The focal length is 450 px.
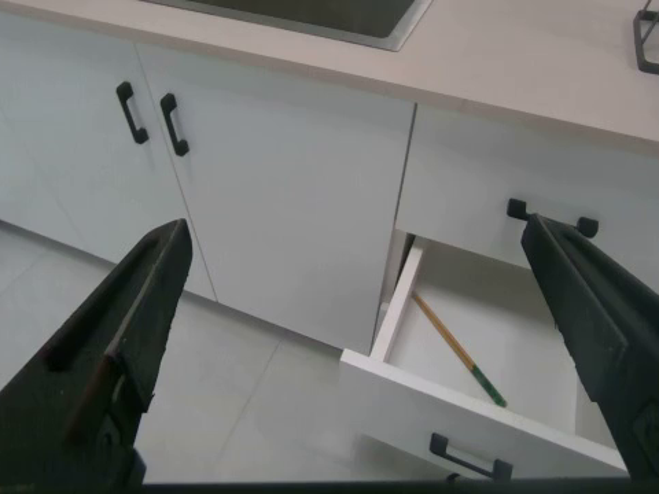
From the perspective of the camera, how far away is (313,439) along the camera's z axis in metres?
1.005

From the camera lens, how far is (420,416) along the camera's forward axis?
0.574m

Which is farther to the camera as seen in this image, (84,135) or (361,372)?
(84,135)

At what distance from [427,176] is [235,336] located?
2.425ft

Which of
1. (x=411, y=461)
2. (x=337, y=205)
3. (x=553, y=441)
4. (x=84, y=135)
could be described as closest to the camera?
(x=553, y=441)

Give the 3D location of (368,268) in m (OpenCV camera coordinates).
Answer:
(0.064, 0.035, 0.784)

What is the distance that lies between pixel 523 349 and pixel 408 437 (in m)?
0.263

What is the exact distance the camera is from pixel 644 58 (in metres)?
0.548

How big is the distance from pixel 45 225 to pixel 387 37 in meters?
0.994

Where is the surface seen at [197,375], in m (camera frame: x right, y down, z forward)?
(-0.322, 0.308, 1.089)

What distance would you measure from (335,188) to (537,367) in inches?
17.14

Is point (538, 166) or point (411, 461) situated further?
point (411, 461)

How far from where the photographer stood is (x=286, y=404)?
1.052 m

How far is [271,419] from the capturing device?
40.57 inches

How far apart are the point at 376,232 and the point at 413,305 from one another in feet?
0.578

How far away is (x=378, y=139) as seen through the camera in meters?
0.580

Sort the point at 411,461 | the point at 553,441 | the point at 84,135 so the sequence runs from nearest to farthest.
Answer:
the point at 553,441 < the point at 84,135 < the point at 411,461

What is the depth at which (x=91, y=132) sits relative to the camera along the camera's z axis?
2.581 ft

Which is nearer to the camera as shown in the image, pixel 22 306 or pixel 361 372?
pixel 361 372

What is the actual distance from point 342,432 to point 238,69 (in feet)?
2.591

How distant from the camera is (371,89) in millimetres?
515

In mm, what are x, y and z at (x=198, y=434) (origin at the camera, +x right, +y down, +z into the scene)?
(-296, 418, 1008)

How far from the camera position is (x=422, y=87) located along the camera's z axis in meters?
0.496
